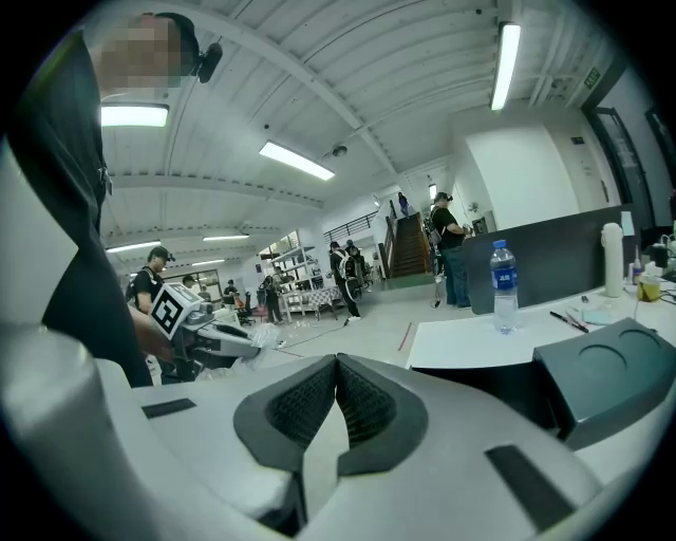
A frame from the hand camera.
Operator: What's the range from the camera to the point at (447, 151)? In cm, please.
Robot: 235.5 cm
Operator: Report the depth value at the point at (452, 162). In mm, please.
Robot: 2495 mm
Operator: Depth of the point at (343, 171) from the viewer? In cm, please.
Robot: 274.4 cm
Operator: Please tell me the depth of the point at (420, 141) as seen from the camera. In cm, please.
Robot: 208.5 cm
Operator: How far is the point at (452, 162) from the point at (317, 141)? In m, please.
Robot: 2.778 m
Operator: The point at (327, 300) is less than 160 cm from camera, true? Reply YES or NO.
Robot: NO
